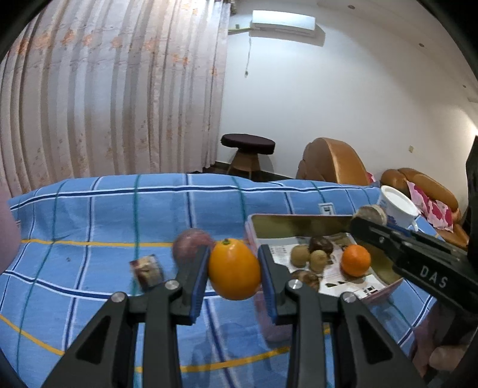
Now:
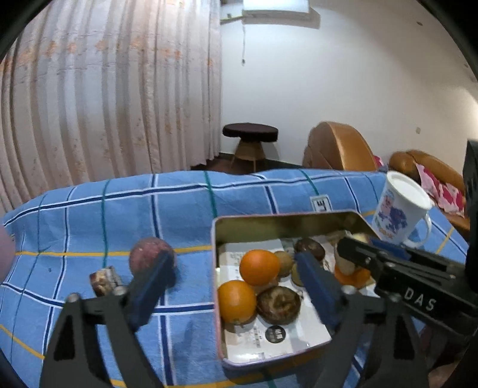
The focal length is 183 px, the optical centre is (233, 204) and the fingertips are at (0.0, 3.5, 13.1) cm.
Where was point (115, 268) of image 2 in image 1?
[157, 256]
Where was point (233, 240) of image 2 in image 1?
[262, 236]
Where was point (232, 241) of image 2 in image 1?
[261, 237]
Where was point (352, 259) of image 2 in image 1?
[365, 238]
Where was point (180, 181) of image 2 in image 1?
[213, 182]
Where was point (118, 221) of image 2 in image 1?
[151, 213]
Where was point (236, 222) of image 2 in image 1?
[266, 220]
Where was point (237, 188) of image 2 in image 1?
[262, 192]
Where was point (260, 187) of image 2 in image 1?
[280, 193]
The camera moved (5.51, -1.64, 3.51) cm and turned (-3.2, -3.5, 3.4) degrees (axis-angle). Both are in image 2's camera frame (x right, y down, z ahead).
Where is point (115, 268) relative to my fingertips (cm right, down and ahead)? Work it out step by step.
In image 1: (157, 256)
Lens distortion: too large to triangulate
Estimated depth ~ 17.8 cm
Right of the camera ~ -14.3 cm
Down from the camera ~ 7.8 cm
Offset = (right, down, depth) - fingertips = (-14.3, 7.8, 17.8) - (0.0, 3.5, 13.1) = (-14.3, 4.3, 4.7) cm
Would closing now pinch that exact spot? no
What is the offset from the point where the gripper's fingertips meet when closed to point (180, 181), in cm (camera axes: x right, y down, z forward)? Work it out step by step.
In image 1: (213, 182)
Lens distortion: small
Corrected for the turn = (213, 182) rotated by (3.2, 3.5, -3.4) degrees = (223, 173)
Shift in x = 223 - 180 = 43 px
Pixels from centre = 223 - 233 = -10 px
Depth = (focal length * move right - pixels from centre * move ahead) / shift = (183 * 5.51 - (-10) * 3.51) / 43 = (1008.33 - (-35.1)) / 43 = 1043.43 / 43 = 24.3 cm
Right of the camera ~ -7.3 cm
Down from the camera ~ -3.1 cm
Offset = (right, down, depth) - fingertips = (-7.3, -3.1, 24.3) - (0.0, 3.5, 13.1) = (-7.3, -6.6, 11.2) cm
Would closing now pinch that exact spot? no
